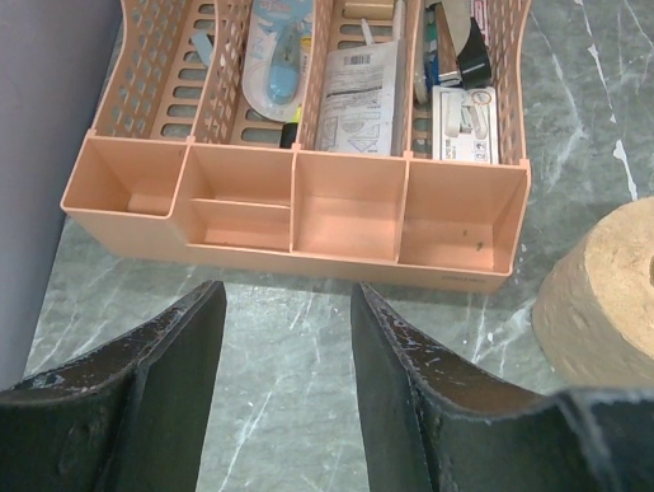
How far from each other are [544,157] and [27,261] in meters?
0.463

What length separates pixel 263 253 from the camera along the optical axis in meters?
0.376

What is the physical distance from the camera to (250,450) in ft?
1.177

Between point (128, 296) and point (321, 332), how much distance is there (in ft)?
0.538

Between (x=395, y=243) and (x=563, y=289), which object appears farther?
(x=395, y=243)

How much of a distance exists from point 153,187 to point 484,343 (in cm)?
30.2

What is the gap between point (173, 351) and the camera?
9.6 cm

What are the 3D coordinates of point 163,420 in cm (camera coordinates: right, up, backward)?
(-3.0, -3.2, -9.0)

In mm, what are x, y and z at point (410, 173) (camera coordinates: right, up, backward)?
(60, 53, -362)

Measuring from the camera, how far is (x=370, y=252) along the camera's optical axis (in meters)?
0.395

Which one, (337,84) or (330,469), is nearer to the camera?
(330,469)

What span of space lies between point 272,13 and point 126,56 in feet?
0.523

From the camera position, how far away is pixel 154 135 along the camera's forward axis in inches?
18.38

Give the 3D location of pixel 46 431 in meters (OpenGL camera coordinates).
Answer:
(-0.029, -0.019, -0.050)

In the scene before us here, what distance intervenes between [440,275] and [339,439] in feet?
0.458

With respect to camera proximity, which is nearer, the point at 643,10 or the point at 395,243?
the point at 395,243

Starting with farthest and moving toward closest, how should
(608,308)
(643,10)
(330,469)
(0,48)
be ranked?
(643,10) → (0,48) → (330,469) → (608,308)

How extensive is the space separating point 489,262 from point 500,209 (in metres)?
0.046

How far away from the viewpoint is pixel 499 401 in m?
0.066

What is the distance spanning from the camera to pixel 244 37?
48.0 cm

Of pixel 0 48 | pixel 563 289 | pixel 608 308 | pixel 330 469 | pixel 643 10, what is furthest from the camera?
pixel 643 10

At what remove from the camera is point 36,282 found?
0.424 m

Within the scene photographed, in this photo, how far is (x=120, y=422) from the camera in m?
0.070
